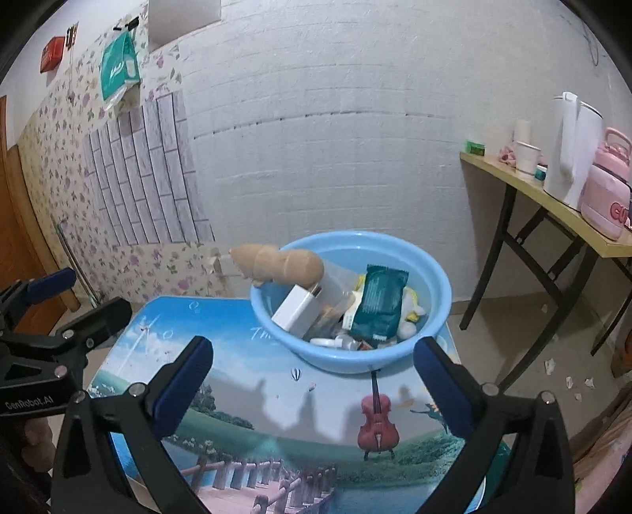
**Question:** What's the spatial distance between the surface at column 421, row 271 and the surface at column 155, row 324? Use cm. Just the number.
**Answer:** 46.7

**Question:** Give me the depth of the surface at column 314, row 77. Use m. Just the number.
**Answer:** 0.531

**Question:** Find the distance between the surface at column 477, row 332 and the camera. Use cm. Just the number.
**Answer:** 89.1

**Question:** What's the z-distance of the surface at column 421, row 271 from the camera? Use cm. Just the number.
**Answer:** 32.5

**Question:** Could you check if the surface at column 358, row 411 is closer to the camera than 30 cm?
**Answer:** Yes

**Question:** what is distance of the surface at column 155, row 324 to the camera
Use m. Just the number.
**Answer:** 0.378

